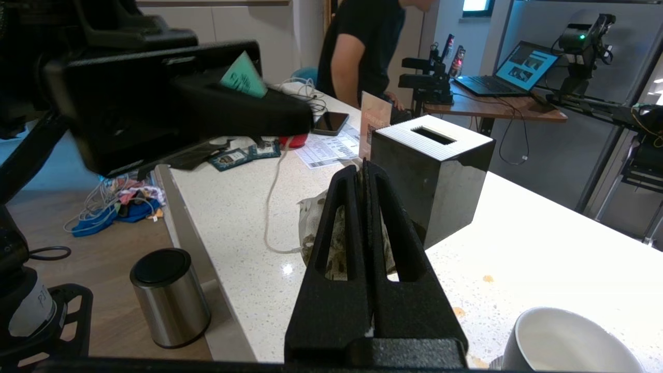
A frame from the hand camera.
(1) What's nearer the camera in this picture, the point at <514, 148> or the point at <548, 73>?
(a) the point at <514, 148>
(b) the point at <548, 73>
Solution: (b) the point at <548, 73>
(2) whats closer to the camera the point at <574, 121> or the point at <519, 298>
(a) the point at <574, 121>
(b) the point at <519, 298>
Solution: (b) the point at <519, 298>
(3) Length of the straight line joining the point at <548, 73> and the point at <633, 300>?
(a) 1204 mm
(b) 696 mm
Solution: (a) 1204 mm
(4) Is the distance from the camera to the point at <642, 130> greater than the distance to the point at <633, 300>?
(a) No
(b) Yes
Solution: (b) Yes
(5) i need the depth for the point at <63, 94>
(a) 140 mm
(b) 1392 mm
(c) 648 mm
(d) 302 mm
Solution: (a) 140 mm
